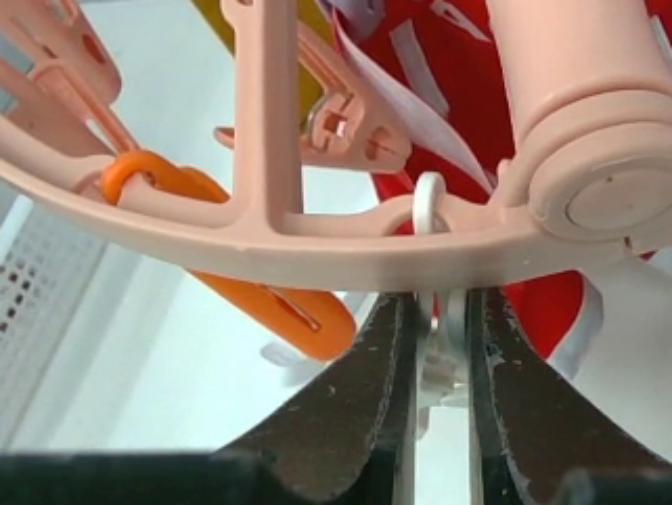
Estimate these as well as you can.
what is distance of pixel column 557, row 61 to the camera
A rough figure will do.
About 11 cm.
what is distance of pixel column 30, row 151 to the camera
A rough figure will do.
About 15 cm.
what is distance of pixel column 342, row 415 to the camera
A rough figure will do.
About 9 cm.
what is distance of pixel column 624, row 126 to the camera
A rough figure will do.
About 10 cm.
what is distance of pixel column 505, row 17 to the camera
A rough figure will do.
About 12 cm.
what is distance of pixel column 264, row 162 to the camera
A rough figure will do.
About 13 cm.
